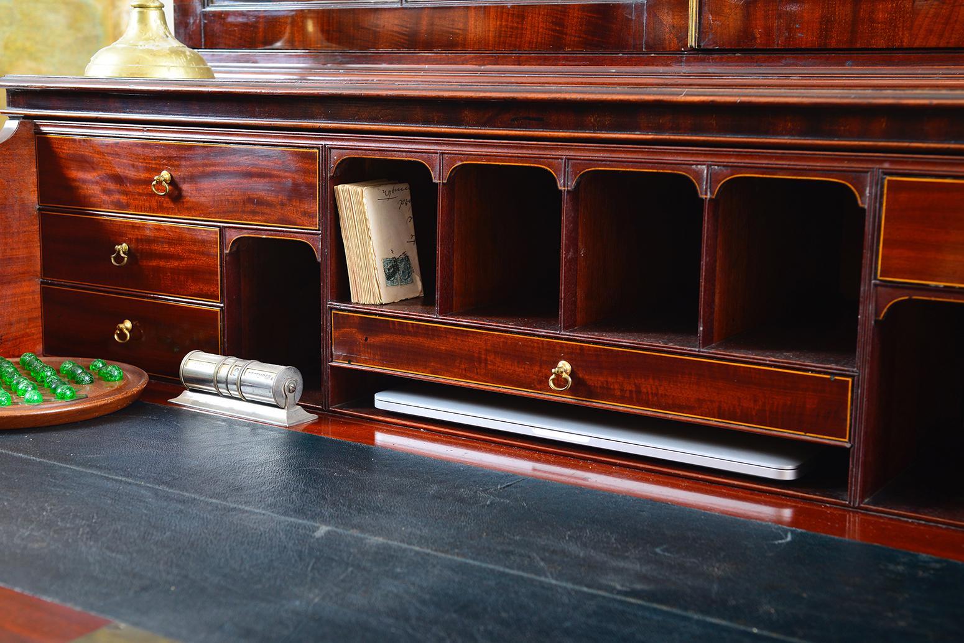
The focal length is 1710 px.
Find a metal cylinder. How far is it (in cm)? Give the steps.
Location: (242, 378)
Endpoints: (180, 368), (303, 389)
Apparent span = √((303 - 180)² + (389 - 368)²) = 125 px
True span ≈ 10.3 cm
Distance from the camera = focal length × true span / apparent span = 1710 × 10.3 / 125 = 140.9 cm
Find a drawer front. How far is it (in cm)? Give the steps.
Location: (601, 373)
Endpoints: (331, 339), (848, 412)
Apparent span = √((848 - 331)² + (412 - 339)²) = 522 px
True span ≈ 39.3 cm
Distance from the camera = focal length × true span / apparent span = 1710 × 39.3 / 522 = 128.7 cm
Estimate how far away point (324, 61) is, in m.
1.55
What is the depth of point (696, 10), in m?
1.37
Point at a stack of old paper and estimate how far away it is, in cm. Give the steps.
Location: (379, 241)
Endpoints: (367, 181), (389, 301)
Apparent span = √((389 - 367)² + (301 - 181)²) = 122 px
True span ≈ 10.0 cm
Distance from the camera = focal length × true span / apparent span = 1710 × 10.0 / 122 = 140.2 cm
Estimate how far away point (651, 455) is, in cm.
129.6
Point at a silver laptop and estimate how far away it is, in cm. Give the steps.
Location: (606, 431)
Endpoints: (375, 397), (807, 462)
Apparent span = √((807 - 375)² + (462 - 397)²) = 437 px
True span ≈ 34.0 cm
Distance from the camera = focal length × true span / apparent span = 1710 × 34.0 / 437 = 133.0 cm
